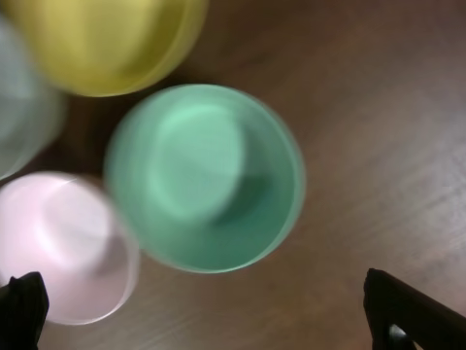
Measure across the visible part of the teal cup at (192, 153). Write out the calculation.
Real span: about 13.9 cm
Edges: (155, 94), (259, 258)
Apparent span = sqrt((259 - 155)^2 + (258 - 94)^2) = 194 px
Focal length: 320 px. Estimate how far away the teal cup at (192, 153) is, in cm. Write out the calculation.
Depth = focal length * real span / apparent span = 320 * 13.9 / 194 = 22.9 cm
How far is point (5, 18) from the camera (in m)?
0.23
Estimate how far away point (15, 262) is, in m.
0.26
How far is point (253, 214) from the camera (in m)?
0.23
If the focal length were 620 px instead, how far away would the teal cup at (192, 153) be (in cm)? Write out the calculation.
Depth = focal length * real span / apparent span = 620 * 13.9 / 194 = 44.4 cm
